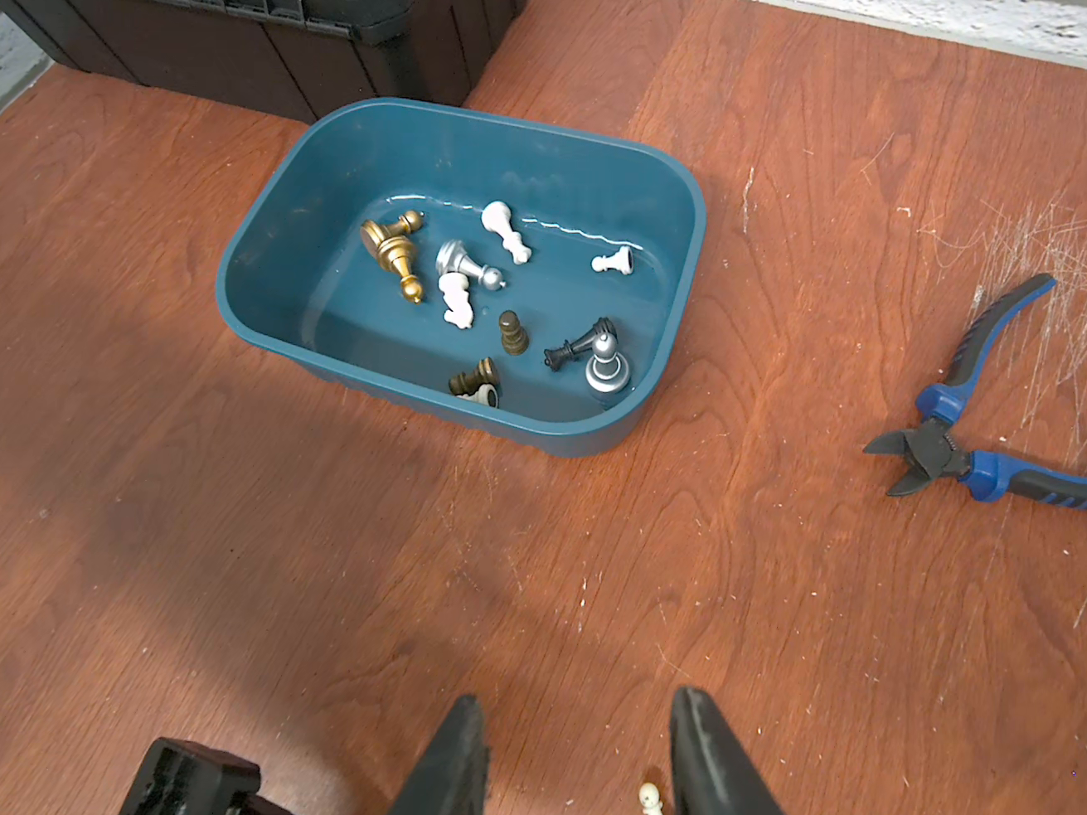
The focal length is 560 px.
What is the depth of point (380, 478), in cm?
31.3
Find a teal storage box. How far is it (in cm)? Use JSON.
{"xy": [393, 157], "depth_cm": 36.4}
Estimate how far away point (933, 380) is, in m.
0.303
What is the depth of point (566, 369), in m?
0.324
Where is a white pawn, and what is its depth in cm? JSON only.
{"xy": [498, 215], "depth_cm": 35.4}
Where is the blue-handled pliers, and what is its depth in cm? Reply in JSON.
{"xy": [996, 474], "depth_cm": 25.8}
